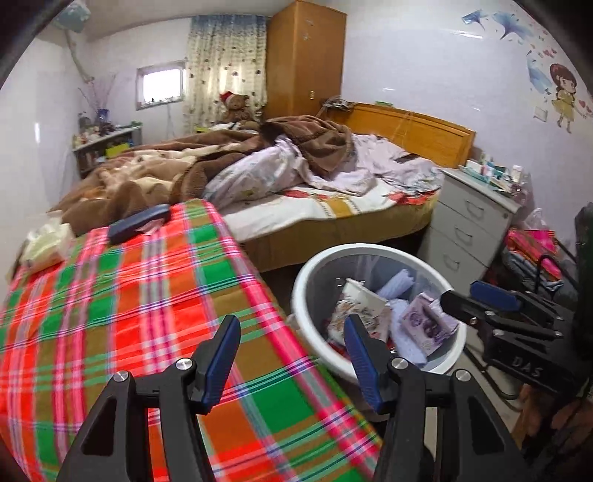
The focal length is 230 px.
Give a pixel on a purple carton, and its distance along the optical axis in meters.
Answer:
[426, 323], 0.245 meters

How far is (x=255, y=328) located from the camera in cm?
23.8

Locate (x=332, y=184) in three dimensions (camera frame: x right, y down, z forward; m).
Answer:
(0.159, -0.317, 0.902)

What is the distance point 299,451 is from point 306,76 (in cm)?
234.2

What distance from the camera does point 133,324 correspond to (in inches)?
8.61

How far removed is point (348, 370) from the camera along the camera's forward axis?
0.195 metres

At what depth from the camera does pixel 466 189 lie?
74.4 centimetres

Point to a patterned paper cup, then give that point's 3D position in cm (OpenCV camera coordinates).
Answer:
[352, 307], at (7.2, 5.8, 27.2)

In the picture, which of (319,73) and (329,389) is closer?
(329,389)

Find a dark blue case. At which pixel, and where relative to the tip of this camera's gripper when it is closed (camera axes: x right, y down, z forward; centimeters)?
(138,224), offset (-29.8, -10.4, 23.1)

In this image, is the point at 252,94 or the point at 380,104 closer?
the point at 380,104

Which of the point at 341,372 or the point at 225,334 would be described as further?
the point at 341,372

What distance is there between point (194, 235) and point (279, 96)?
2185 millimetres

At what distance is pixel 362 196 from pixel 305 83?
5.187 feet

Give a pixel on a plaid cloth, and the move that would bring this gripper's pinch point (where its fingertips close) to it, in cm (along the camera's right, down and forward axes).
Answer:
(148, 289), offset (-19.8, 0.5, 13.4)

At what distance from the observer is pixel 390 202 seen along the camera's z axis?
85.5 cm

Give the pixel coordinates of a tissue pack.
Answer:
[46,243]

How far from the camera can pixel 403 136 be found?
4.182 ft

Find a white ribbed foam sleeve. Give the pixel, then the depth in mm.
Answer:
[398, 282], 341 mm

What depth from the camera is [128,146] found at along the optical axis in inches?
61.30

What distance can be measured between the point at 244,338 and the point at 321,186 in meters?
0.776

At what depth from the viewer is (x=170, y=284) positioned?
27.8 centimetres

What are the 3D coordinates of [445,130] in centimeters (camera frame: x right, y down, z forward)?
(92.1, -79.0, 99.3)
